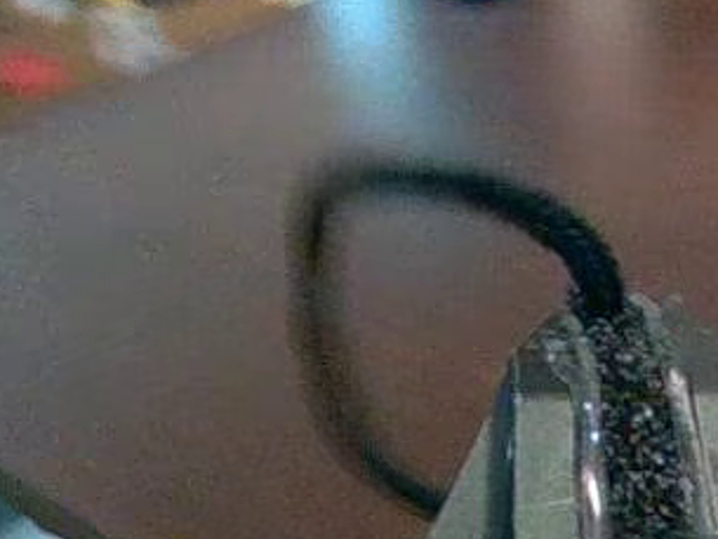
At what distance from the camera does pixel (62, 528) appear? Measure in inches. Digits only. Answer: 14
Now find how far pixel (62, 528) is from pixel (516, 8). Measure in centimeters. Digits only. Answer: 63
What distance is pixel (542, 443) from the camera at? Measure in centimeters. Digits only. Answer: 8
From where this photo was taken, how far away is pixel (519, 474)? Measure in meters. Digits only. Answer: 0.08
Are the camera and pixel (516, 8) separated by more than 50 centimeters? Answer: yes
